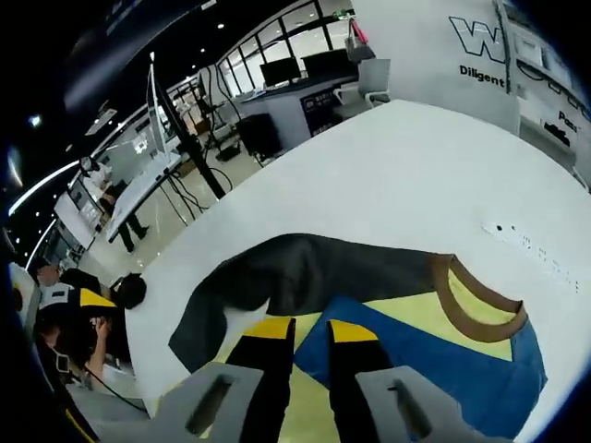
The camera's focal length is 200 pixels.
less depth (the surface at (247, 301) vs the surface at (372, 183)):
the surface at (247, 301)
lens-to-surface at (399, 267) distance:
20 cm
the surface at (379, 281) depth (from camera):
20 cm
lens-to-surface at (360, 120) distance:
53 cm
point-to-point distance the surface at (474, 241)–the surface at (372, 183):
19 cm
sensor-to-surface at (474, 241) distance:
19 cm
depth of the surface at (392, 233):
24 cm
